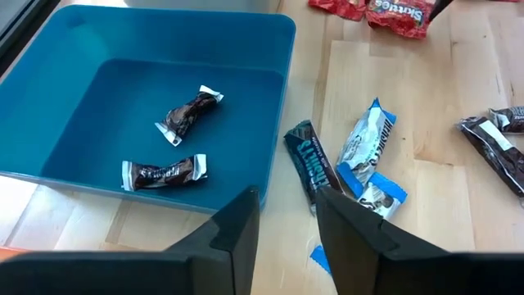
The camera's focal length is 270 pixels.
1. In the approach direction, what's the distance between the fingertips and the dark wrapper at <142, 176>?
112 mm from the fingertips.
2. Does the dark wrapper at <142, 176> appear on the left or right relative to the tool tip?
Easy: left.
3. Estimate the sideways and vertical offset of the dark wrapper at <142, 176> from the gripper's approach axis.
It's 116 mm to the left and 45 mm down in the gripper's frame.
